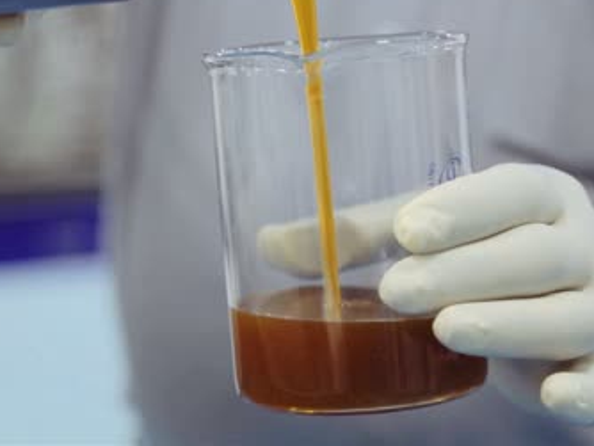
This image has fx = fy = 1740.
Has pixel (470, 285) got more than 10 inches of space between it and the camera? Yep
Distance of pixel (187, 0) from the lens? It's roughly 30.6 inches from the lens.
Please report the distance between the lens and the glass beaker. Its depth is about 21.9 inches.
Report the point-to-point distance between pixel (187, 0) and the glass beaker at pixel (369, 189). About 9.7 inches apart.
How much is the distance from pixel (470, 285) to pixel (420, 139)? Straight line: 1.9 inches.
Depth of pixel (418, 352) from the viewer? Roughly 21.5 inches from the viewpoint.
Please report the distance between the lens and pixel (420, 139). About 21.9 inches from the camera.
